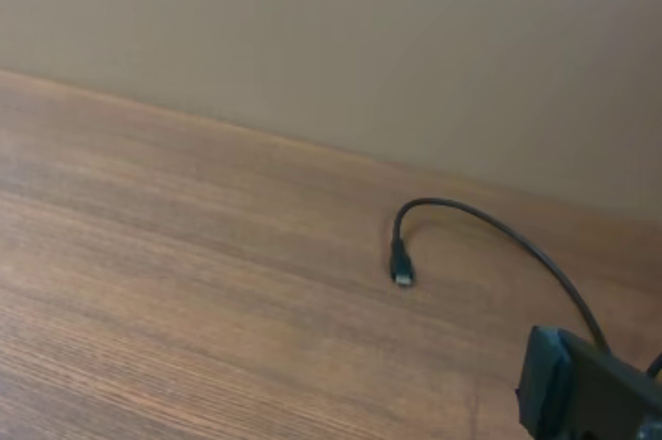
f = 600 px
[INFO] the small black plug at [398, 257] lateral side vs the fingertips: right
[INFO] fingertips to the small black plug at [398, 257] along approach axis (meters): 0.307
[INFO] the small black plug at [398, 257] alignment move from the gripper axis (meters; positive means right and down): [0.113, 0.202]
